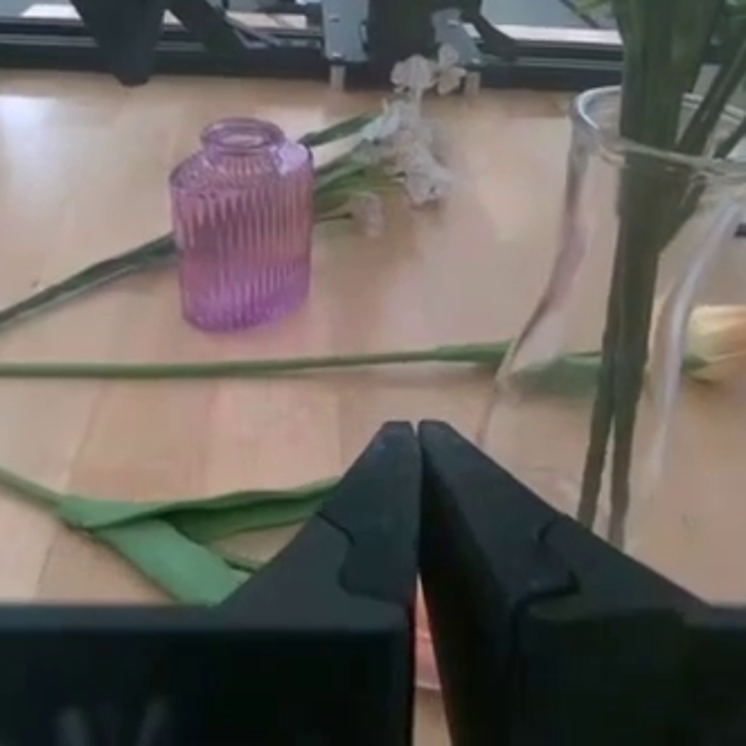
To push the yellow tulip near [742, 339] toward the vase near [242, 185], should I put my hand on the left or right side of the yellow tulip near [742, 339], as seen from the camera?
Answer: right
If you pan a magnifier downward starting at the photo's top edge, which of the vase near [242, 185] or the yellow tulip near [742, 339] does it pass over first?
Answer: the vase
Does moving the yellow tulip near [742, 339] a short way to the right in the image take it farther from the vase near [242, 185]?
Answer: yes
